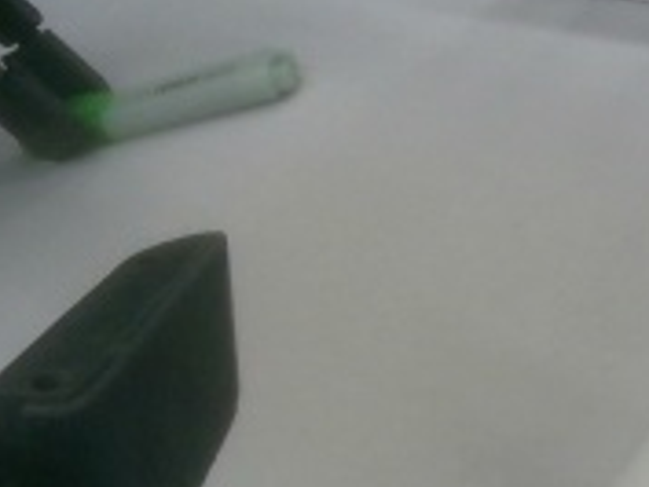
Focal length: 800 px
does the spot at x=544, y=129 sit closer to the lens than the spot at x=361, y=75 does
Yes or no? yes
What's the z-distance of the spot at x=309, y=108 from the camera? [inches] 12.5 inches.
What's the front-to-back distance from the spot at x=49, y=452 to the spot at x=192, y=71, relative to the camera? [inches] Around 10.8 inches, I think.
How far from the camera would you say the spot at x=375, y=485 is? [inches] I'd estimate 7.3 inches.
How far back from the lens is the spot at x=592, y=313? [inches] Maybe 7.8 inches.
How far is it from the spot at x=361, y=75 over to the spot at x=192, y=71? [inches] I'd say 2.8 inches.
